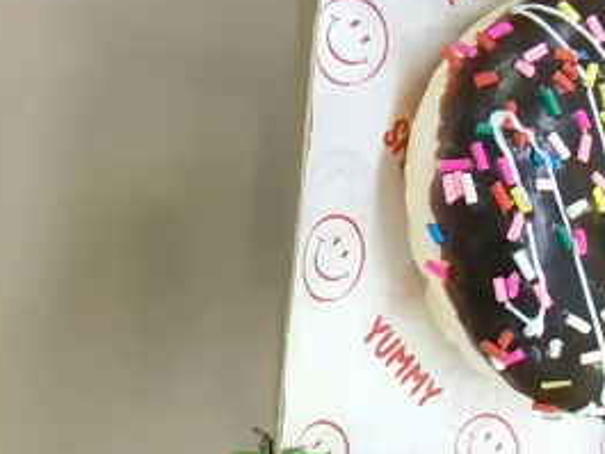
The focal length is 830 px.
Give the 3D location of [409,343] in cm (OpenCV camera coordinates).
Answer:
(2.6, 2.8, 19.4)

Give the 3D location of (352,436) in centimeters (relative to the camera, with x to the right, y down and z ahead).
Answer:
(1.2, 5.0, 19.3)

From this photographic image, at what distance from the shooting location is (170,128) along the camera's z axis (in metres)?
0.41

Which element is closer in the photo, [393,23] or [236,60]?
[393,23]

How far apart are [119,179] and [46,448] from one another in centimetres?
14.0

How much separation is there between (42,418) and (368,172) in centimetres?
26.9

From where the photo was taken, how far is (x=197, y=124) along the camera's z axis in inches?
16.35

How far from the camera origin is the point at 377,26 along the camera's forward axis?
0.19m

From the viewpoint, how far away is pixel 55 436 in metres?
0.39

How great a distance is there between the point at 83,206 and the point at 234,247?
0.08 metres

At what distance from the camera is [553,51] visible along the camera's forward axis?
169 mm

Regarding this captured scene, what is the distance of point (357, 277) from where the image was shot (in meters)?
0.19

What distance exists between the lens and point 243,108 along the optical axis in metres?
0.42

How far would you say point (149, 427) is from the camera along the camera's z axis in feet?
1.34

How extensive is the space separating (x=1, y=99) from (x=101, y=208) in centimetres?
7.4

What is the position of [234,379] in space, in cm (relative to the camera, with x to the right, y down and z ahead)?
(-3.5, 7.9, 42.4)

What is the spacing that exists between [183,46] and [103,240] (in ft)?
0.35

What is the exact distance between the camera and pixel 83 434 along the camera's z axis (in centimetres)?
39.6

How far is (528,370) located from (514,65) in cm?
6.5

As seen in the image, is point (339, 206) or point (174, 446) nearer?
point (339, 206)
